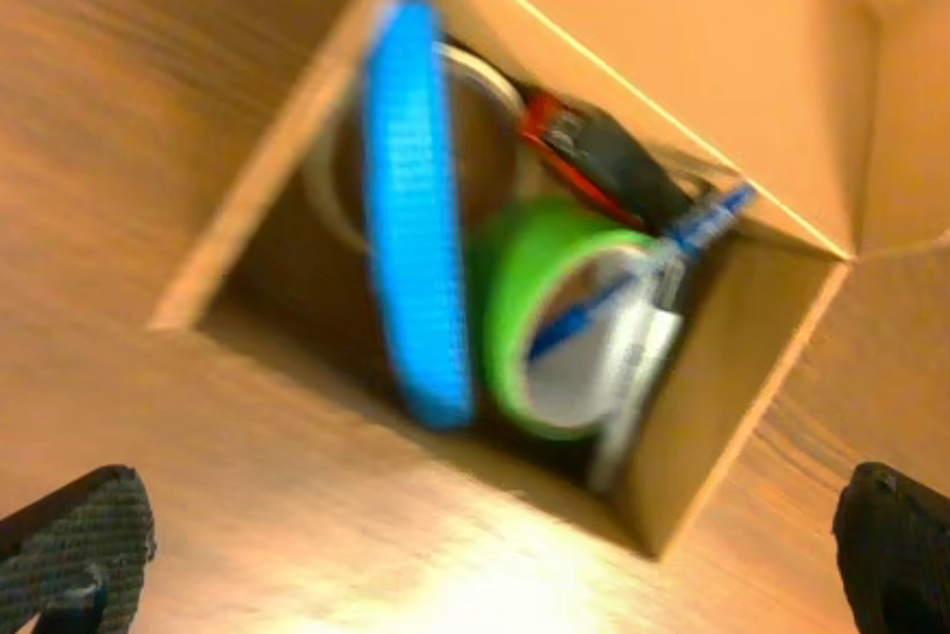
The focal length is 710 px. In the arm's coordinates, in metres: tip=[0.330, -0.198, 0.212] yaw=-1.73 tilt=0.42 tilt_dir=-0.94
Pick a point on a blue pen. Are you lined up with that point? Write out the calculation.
Blue pen: at (711, 216)
Where the gripper would land: (347, 245)
Error right in the image ≈ 0.119 m
Error up in the image ≈ 0.020 m
Image right, in the arm's axes = (cos(yaw), sin(yaw)) = (cos(-1.73), sin(-1.73)) = (-0.159, -0.987)
Image up, in the arm's axes = (-sin(yaw), cos(yaw)) = (0.987, -0.159)
Move = error right × image right + error up × image up = 0.119 × (-0.159, -0.987) + 0.020 × (0.987, -0.159) = (0.001, -0.121) m
Goal = tip + move = (0.330, -0.198) + (0.001, -0.121) = (0.331, -0.319) m
Distance to move = √(0.001² + (-0.121)²) = 0.121 m
Lined up (within 0.02 m)? 0.121 ≥ 0.02, so no
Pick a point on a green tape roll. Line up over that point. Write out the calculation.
Green tape roll: at (547, 238)
Where the gripper would land: (347, 245)
Error right in the image ≈ 0.068 m
Error up in the image ≈ 0.010 m
Image right, in the arm's axes = (cos(yaw), sin(yaw)) = (cos(-1.73), sin(-1.73)) = (-0.159, -0.987)
Image up, in the arm's axes = (-sin(yaw), cos(yaw)) = (0.987, -0.159)
Move = error right × image right + error up × image up = 0.068 × (-0.159, -0.987) + 0.010 × (0.987, -0.159) = (-0.001, -0.069) m
Goal = tip + move = (0.330, -0.198) + (-0.001, -0.069) = (0.329, -0.267) m
Distance to move = √((-0.001)² + (-0.069)²) = 0.069 m
Lined up before the move (within 0.02 m)? 0.069 ≥ 0.02, so no
